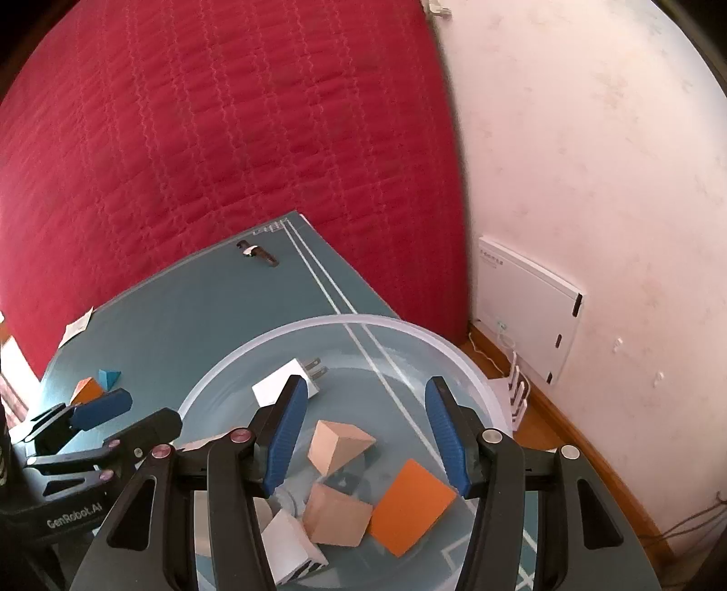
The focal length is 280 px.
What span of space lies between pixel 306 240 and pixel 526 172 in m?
0.547

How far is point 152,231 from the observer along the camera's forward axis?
0.530 meters

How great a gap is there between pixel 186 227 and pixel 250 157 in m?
0.229

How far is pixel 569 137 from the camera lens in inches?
14.97

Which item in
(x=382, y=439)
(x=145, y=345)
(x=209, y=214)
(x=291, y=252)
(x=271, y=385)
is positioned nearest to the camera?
(x=382, y=439)

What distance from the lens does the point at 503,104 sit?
49.3 cm

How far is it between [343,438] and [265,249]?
1.372ft

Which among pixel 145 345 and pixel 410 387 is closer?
pixel 410 387

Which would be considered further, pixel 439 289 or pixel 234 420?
pixel 439 289

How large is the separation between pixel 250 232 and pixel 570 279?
773mm

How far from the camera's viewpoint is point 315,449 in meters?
0.159

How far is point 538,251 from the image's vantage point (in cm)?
62.4

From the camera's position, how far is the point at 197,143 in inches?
18.82

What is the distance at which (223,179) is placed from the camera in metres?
0.549

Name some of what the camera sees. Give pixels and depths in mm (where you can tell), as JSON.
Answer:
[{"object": "white charger", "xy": [277, 387]}, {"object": "orange block", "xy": [411, 505], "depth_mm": 109}]

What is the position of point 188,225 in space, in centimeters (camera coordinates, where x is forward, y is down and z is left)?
(56.5, -20.3, 42.9)

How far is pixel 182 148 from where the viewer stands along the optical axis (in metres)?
0.468

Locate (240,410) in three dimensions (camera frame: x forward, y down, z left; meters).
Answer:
(0.205, 0.083, 0.102)
